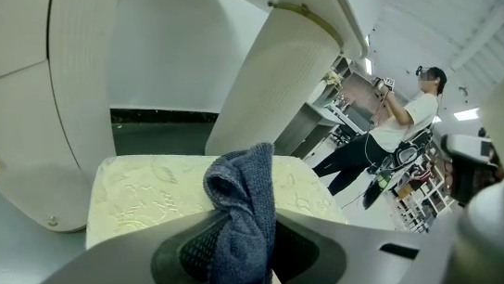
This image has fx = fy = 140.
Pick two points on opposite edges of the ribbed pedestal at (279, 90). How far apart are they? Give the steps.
Physical span ≈ 25.5 cm
Endpoints: (239, 72), (304, 102)
Apparent span = sqrt((304 - 239)^2 + (102 - 72)^2) = 72 px
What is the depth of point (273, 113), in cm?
47.3
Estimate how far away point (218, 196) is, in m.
0.09
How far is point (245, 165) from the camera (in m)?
0.09
